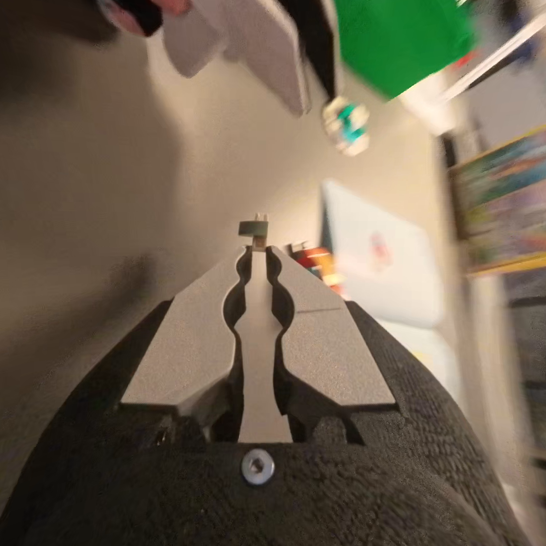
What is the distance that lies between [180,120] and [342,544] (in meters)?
0.215

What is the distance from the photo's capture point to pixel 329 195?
10.36 inches

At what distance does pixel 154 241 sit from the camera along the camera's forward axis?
0.156 meters

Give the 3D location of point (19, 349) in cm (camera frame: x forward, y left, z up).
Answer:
(11.0, 10.5, -3.1)

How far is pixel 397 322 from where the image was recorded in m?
0.290

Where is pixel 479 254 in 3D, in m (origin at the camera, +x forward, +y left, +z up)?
(0.443, -0.315, 0.029)

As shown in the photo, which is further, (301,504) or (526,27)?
(526,27)

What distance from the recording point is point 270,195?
0.221 meters

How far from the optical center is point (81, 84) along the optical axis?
151 millimetres

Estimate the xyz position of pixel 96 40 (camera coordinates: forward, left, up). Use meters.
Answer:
(0.162, 0.106, 0.139)

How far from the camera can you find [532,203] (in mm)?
404

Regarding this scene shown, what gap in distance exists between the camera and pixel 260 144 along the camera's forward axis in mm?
227

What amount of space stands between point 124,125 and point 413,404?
7.59 inches

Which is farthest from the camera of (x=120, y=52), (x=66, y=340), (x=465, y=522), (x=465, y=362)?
(x=465, y=362)

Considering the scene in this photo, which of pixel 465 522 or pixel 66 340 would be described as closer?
pixel 465 522

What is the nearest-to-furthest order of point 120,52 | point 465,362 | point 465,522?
point 465,522
point 120,52
point 465,362

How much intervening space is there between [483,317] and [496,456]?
191 millimetres

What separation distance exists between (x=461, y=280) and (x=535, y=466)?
7.613 ft

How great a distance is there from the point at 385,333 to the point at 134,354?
0.238ft

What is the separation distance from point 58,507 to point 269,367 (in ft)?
0.481

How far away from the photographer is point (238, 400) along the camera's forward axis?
6.48 inches

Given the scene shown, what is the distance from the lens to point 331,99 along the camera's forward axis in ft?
0.414

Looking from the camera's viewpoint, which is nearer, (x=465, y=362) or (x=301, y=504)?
(x=301, y=504)
